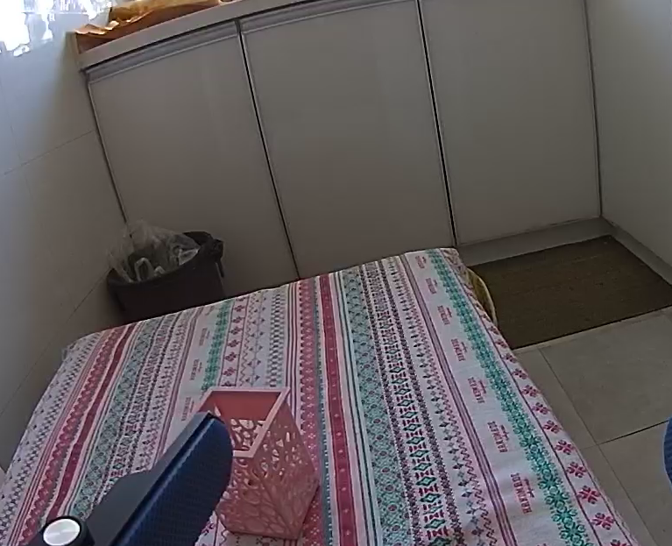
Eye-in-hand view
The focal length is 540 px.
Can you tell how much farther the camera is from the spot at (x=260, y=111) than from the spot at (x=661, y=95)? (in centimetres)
31.6 centimetres
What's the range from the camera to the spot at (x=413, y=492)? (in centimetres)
39.3 centimetres
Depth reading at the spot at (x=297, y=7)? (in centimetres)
105.7 centimetres
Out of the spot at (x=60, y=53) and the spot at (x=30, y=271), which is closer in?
the spot at (x=30, y=271)
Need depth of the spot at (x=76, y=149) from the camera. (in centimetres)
105.5 centimetres
